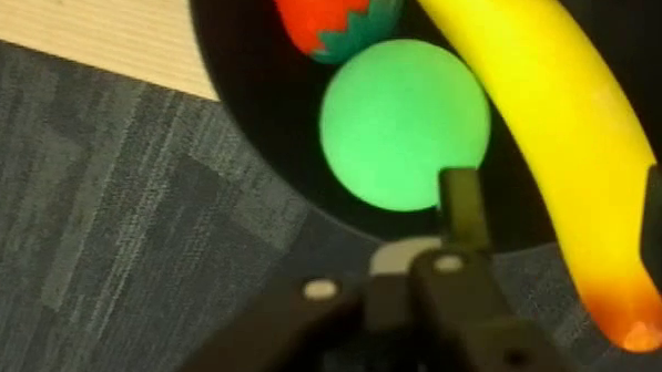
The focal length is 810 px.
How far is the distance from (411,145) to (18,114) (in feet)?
4.53

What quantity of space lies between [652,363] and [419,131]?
107.9 cm

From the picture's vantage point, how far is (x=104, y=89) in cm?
143.2

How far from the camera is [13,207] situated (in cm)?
160.8

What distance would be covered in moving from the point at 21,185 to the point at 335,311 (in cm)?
156.2

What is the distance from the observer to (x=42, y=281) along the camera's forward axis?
164.6cm

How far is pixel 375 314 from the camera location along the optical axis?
0.405ft

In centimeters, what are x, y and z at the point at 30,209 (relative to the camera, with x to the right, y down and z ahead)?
(-54.3, 4.4, 159.4)

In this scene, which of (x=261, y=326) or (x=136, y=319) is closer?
(x=261, y=326)

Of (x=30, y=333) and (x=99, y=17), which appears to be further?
(x=30, y=333)

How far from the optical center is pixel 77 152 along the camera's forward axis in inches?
59.14

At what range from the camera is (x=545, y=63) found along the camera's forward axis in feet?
0.80

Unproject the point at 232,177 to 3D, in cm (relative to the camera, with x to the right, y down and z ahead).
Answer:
(-15.9, -1.4, 138.6)

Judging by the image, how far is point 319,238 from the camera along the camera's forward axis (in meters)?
1.36

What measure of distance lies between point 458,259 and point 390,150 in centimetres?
14.5

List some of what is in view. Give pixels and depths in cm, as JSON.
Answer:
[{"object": "round bowl", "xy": [661, 9], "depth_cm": 26.4}, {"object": "mint-green ball", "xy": [403, 121], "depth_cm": 27.2}, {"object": "curved yellow banana", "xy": [554, 74], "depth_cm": 24.2}]

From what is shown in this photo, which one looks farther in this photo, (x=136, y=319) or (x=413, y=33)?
(x=136, y=319)

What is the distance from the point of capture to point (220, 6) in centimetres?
30.4
